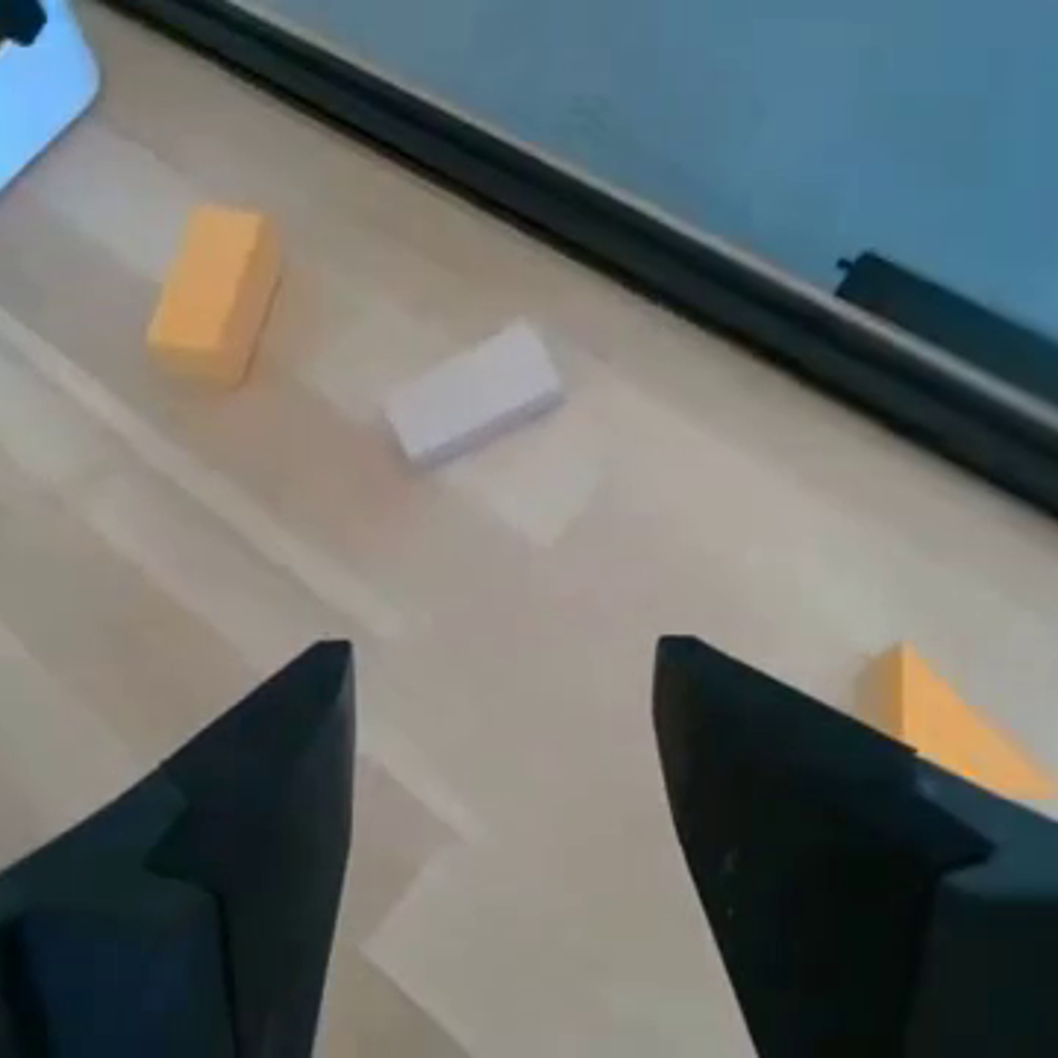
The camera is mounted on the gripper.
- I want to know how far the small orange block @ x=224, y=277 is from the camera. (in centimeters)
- 35.7 centimeters
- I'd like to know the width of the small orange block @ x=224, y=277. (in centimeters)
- 3.8 centimeters
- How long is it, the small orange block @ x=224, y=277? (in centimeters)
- 6.7 centimeters
